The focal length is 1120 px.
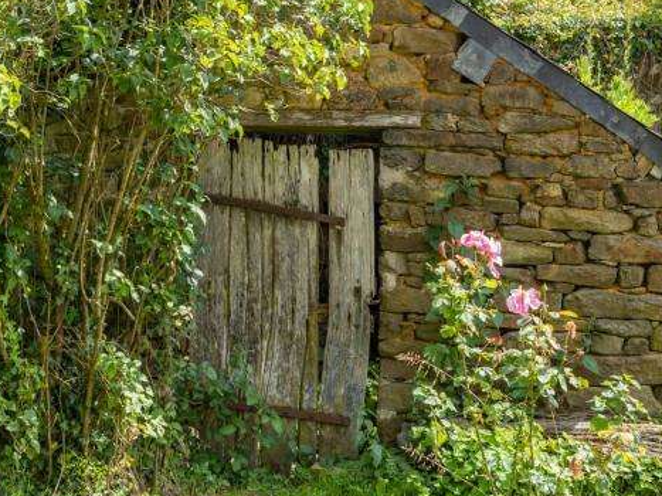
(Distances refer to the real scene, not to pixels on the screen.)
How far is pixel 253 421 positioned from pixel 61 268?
5.65 ft

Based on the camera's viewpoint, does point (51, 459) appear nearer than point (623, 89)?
Yes

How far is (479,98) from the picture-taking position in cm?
709

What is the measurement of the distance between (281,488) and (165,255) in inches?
61.2

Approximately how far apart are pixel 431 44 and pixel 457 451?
343 centimetres

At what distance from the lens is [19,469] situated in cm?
593

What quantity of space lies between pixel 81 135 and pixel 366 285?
6.86ft

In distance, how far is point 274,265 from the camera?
23.2 feet

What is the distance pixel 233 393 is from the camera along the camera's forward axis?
6964 mm

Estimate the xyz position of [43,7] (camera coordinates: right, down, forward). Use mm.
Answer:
(-1421, -1184, 5442)

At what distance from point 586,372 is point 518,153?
1432mm

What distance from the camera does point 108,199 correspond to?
20.5 feet

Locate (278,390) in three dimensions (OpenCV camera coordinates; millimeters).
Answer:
(-336, 901, 7043)

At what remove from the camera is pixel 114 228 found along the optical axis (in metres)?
6.15

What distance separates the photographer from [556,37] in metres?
10.3

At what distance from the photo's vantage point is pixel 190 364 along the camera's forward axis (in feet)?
22.5

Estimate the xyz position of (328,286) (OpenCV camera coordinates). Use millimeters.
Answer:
(-23, 250, 7145)

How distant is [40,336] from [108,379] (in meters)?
0.43

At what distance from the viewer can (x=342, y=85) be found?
6.33 metres

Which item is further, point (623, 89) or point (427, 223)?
point (623, 89)

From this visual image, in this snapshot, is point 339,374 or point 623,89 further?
point 623,89
